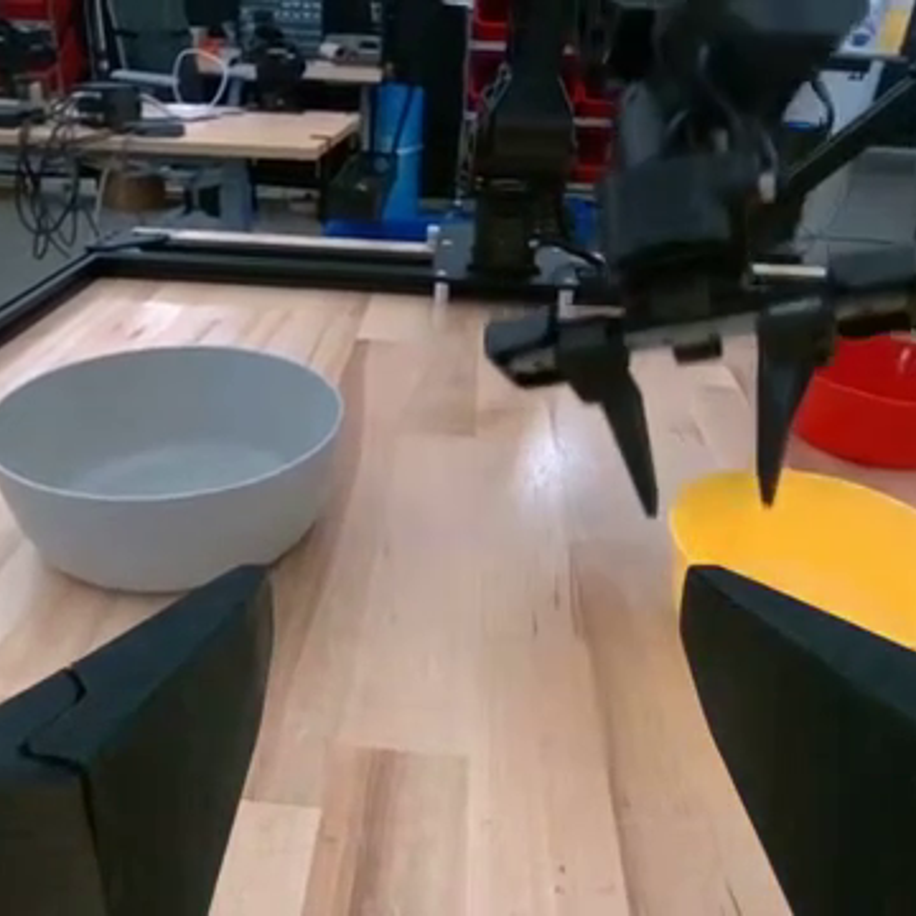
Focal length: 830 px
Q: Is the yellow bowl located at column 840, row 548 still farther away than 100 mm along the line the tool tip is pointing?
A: yes
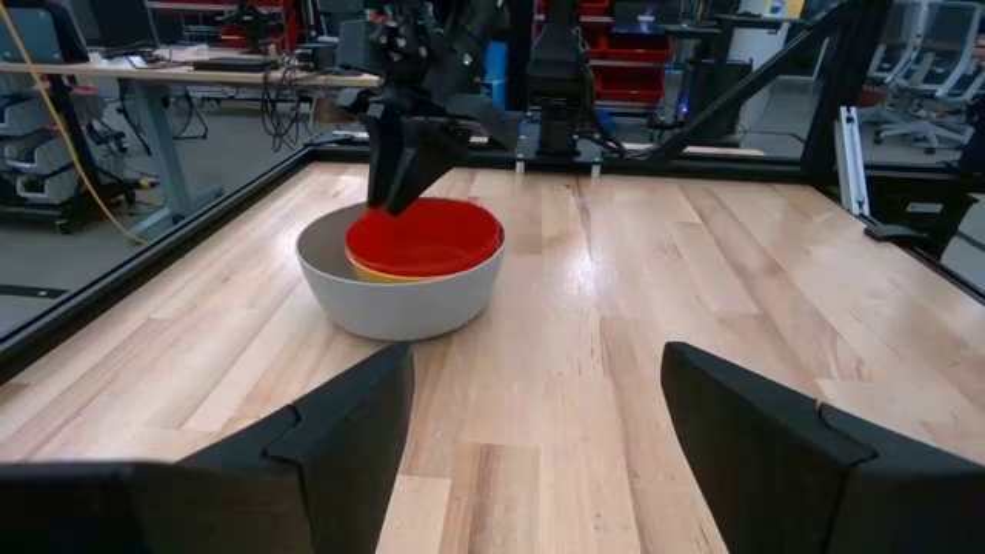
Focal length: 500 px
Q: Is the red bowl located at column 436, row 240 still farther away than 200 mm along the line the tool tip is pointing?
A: yes
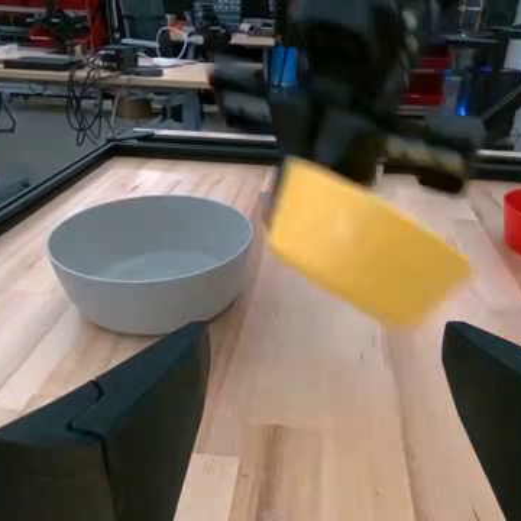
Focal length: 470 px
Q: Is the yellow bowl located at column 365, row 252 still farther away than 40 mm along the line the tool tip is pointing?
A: yes
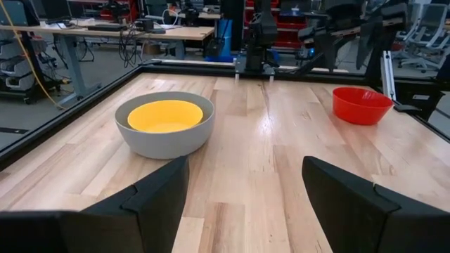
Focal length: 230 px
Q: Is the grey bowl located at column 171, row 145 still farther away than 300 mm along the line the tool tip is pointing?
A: no
